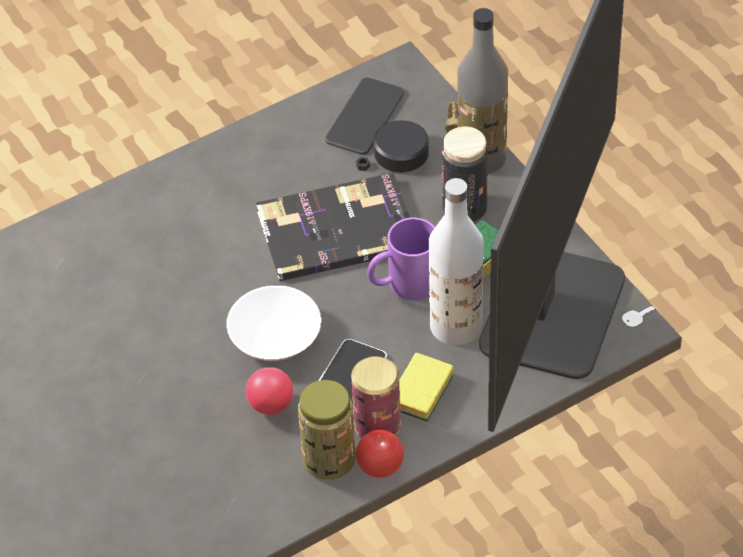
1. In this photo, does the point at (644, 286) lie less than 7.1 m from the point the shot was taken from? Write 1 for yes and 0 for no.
1
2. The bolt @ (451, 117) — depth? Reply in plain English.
The depth is 3.64 m.
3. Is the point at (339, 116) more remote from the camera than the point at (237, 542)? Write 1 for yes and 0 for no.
1
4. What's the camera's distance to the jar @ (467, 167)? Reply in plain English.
About 3.42 m from the camera.
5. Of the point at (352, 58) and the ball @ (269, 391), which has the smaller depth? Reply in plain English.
The ball @ (269, 391) is closer.
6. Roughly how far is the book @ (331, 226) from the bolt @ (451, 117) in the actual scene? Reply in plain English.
Just about 0.29 m.
